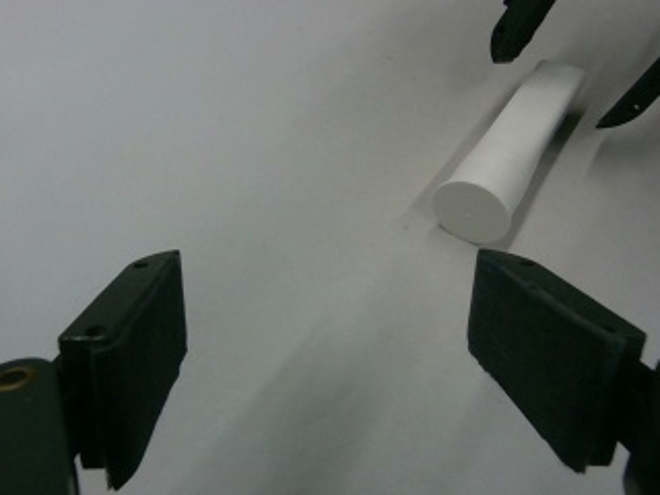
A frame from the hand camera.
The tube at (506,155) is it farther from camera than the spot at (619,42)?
no
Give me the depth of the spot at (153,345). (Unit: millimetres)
about 77mm
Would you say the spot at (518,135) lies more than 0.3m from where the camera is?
no
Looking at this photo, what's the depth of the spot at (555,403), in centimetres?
about 7.7cm
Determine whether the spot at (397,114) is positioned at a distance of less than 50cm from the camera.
yes
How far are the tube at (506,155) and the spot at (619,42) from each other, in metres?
about 0.144m
